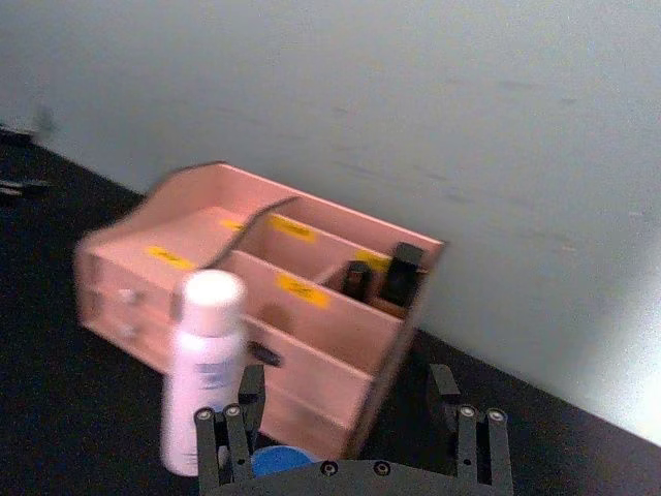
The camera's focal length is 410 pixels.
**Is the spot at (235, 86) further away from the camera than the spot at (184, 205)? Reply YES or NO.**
YES

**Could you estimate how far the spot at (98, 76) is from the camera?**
about 66.5cm

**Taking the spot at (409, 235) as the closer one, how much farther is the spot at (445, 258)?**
about 6.5cm

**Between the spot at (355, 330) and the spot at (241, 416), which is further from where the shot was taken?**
the spot at (355, 330)

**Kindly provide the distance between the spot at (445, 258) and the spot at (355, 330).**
about 18.7cm

